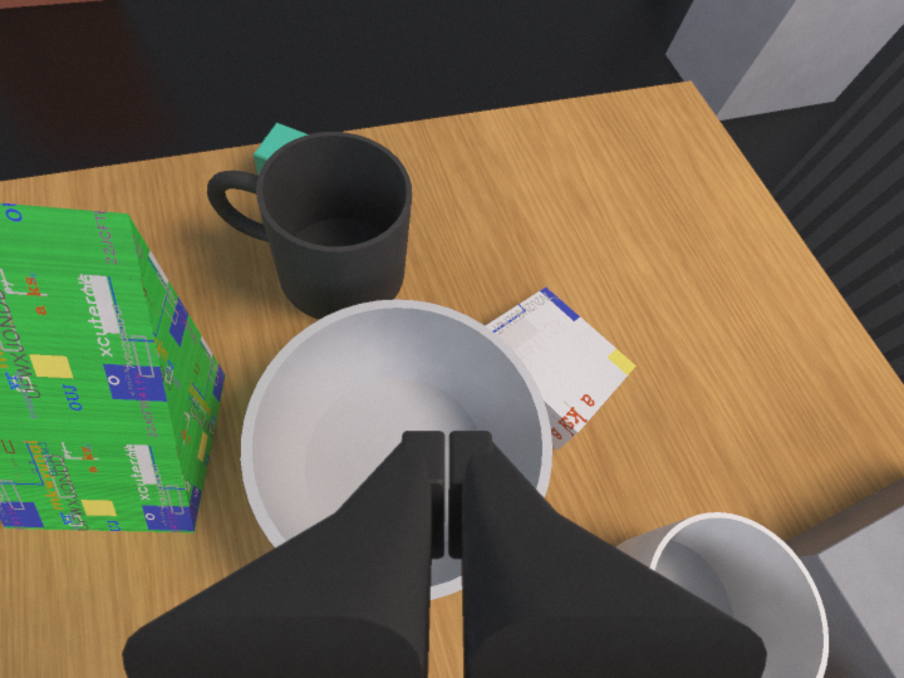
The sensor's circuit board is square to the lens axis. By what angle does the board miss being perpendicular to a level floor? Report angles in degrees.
63 deg
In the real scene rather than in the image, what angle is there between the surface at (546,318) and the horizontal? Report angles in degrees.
24 deg
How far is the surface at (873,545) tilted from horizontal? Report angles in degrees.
0 deg
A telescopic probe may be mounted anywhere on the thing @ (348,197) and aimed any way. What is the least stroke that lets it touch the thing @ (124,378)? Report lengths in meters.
0.058 meters
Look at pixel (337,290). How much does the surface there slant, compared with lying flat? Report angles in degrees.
90 deg
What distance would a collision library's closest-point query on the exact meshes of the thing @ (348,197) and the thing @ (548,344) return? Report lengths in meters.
0.059 meters
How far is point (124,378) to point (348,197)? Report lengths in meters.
0.180 meters
